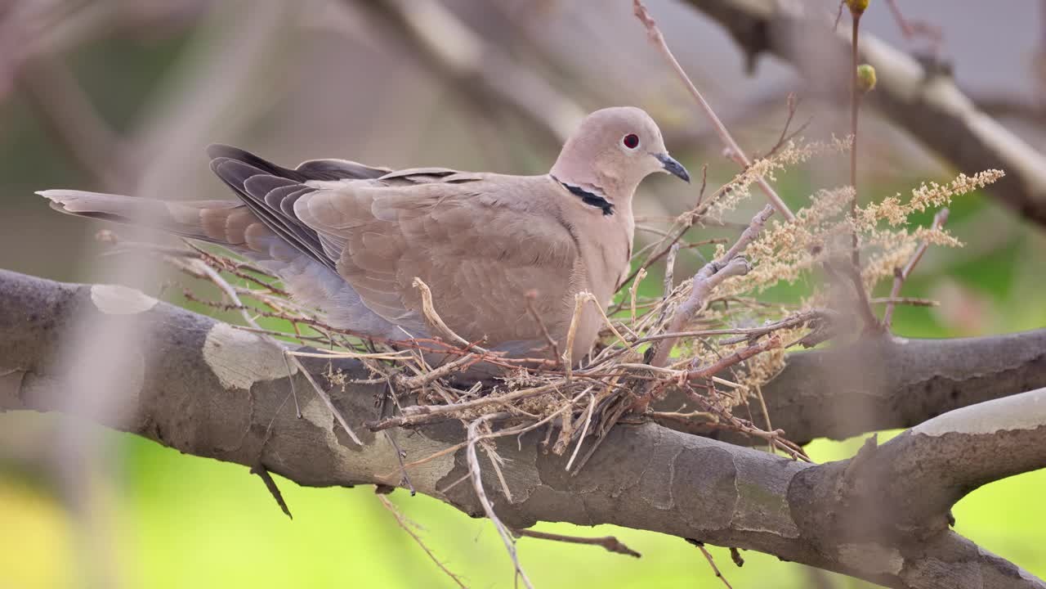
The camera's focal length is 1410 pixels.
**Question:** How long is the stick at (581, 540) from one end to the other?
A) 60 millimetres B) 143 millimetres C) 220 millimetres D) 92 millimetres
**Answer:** A

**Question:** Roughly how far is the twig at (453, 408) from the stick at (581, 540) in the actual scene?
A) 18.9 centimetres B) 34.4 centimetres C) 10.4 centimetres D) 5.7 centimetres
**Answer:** C

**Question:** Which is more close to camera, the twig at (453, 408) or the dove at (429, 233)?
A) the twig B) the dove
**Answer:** A

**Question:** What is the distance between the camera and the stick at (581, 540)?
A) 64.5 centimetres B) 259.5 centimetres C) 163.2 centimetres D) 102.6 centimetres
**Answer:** A

